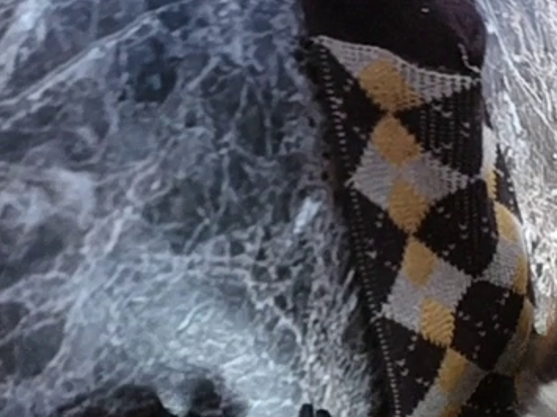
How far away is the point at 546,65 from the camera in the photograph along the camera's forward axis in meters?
0.20

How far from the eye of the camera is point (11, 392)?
8.3 centimetres

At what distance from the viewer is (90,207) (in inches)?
3.64

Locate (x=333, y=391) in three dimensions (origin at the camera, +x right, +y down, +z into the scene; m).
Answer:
(0.013, 0.043, 0.123)

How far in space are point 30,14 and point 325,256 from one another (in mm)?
81

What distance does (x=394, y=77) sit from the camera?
11.9 centimetres

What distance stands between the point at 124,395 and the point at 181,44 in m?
0.07

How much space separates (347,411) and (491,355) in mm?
45

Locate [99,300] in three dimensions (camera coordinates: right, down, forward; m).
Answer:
(-0.032, 0.017, 0.093)

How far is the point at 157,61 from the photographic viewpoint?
101 millimetres

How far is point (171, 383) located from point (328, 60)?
3.07 inches

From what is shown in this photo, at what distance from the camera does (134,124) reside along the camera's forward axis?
97 millimetres

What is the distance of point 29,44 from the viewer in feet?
0.28

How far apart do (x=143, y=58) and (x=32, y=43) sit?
0.02 m

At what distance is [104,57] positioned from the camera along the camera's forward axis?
94 millimetres

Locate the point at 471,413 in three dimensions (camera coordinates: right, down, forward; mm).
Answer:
(54, 58, 138)

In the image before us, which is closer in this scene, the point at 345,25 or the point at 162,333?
the point at 162,333

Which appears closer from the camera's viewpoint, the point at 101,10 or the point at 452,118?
the point at 101,10

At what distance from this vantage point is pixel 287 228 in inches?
4.61
